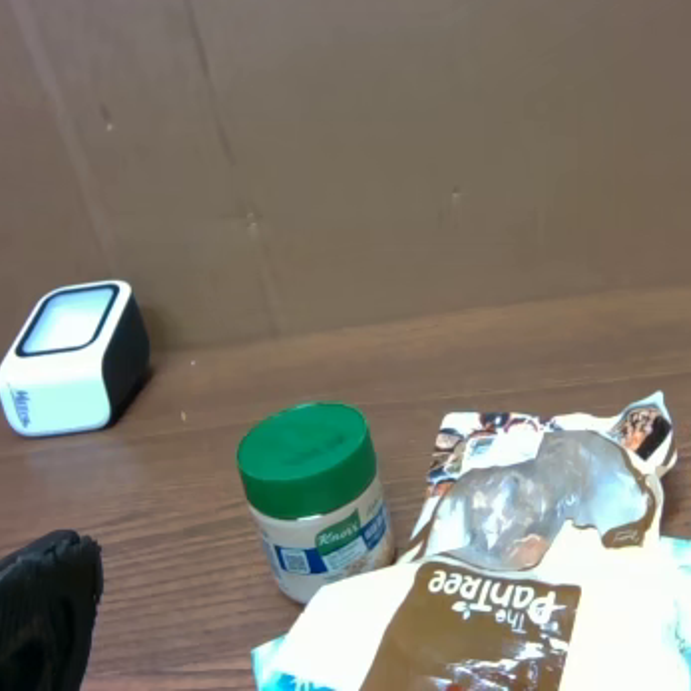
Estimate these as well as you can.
Q1. Camera distance of the green lid?
A1. 11.9 inches

Q2. By how much, and which way, is the green lid off to the side of the gripper?
A2. left by 2.3 inches

